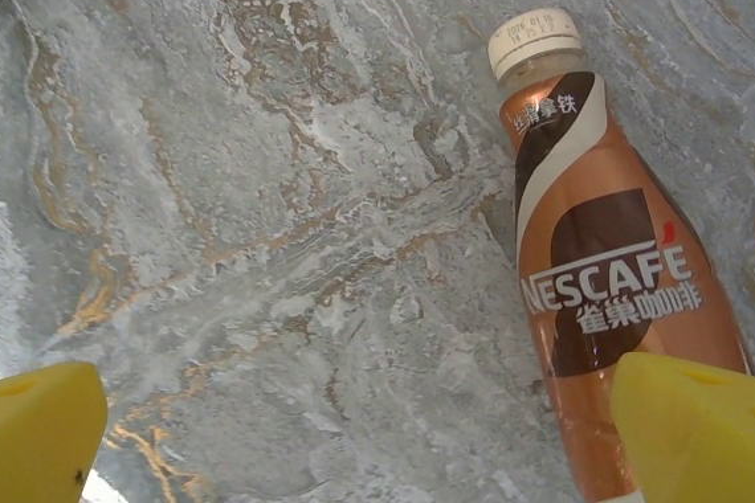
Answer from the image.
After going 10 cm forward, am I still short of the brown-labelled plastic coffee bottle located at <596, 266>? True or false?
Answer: false
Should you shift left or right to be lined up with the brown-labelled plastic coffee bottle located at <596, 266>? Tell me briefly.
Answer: Right, as far as I can tell.
